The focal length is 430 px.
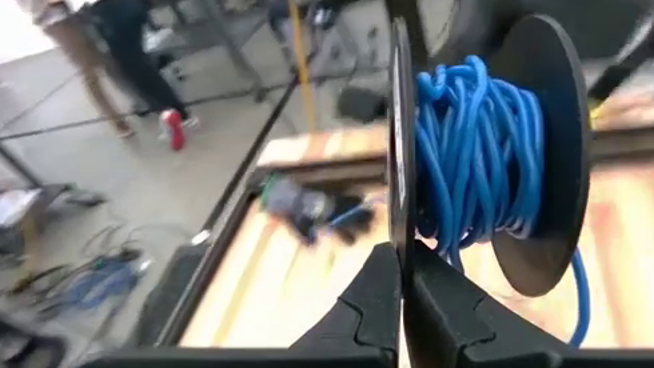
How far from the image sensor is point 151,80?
2.672m

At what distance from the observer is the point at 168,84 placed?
9.209 ft

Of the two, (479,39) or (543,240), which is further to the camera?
(479,39)

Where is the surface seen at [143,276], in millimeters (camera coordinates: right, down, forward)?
(-823, 419, 1990)

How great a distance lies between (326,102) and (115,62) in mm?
1227

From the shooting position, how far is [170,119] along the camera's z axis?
8.940 feet

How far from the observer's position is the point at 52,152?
3.425 m

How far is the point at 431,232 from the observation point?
11.0 centimetres

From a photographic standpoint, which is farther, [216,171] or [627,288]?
[216,171]

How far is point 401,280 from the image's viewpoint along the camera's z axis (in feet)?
0.278

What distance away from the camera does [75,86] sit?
4.506m

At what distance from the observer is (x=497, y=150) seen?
10.6 centimetres

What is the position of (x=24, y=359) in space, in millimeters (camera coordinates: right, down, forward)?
(-1200, 700, 1773)

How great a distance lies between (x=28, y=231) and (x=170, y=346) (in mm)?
2354

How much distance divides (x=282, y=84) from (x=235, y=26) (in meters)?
0.515

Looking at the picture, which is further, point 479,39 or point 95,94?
point 95,94

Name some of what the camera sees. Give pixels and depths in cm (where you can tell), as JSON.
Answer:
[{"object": "thin black spool disc", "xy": [551, 148], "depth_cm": 10.3}, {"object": "thin blue cord", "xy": [475, 148]}]

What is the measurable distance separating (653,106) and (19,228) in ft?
9.551
